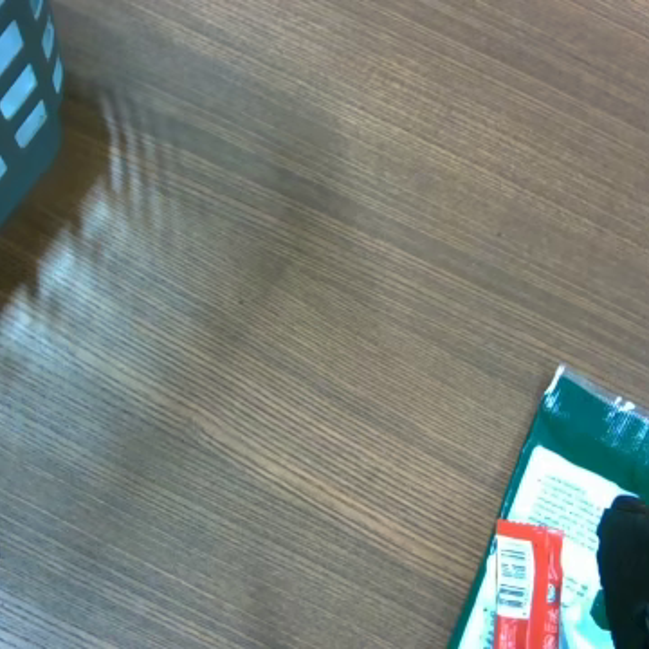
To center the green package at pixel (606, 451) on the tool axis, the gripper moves 0.155m to the right and 0.113m down.
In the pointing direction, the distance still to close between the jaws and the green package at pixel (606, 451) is 0.165m.
